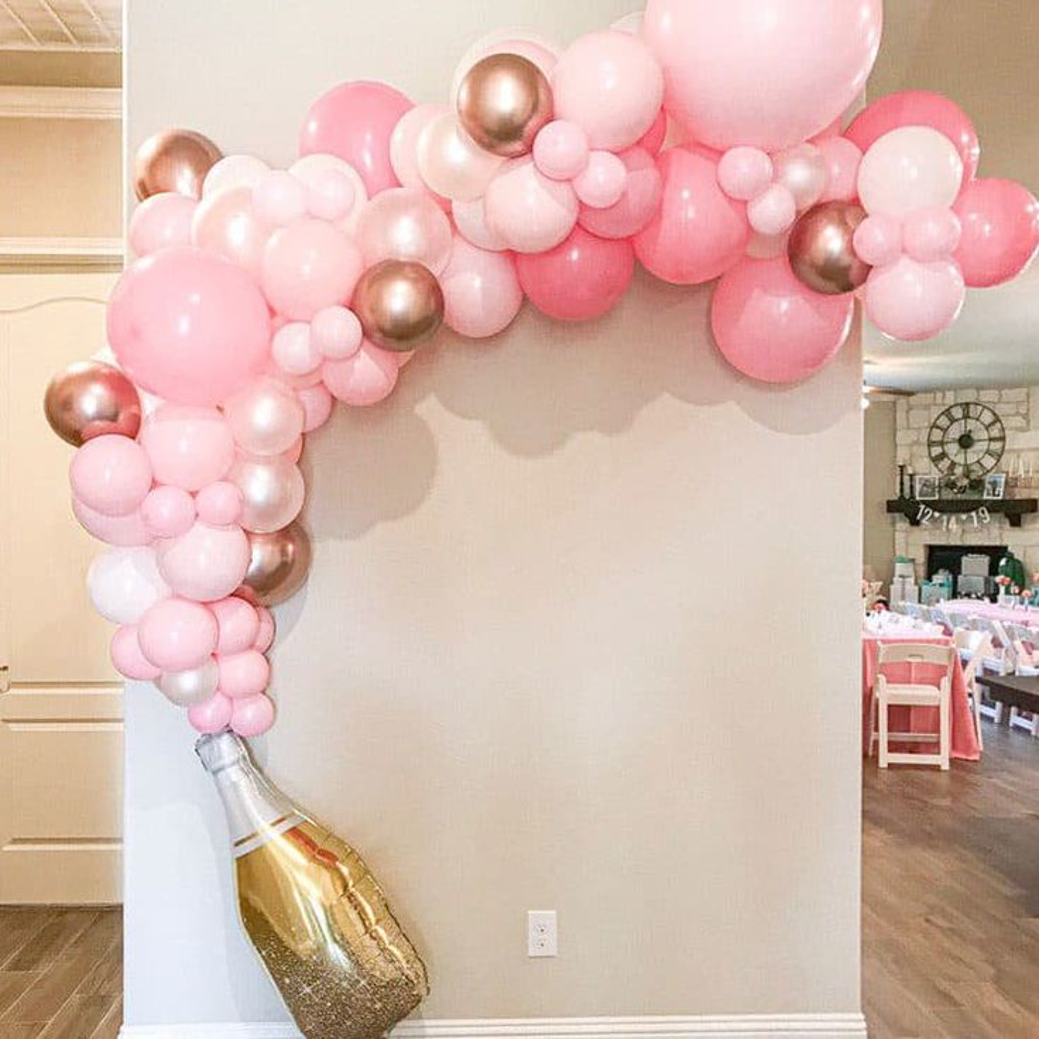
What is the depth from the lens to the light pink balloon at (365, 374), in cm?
202.5
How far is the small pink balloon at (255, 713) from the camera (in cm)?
223.4
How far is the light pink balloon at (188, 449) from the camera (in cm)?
191.0
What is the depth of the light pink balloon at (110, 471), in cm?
188.6
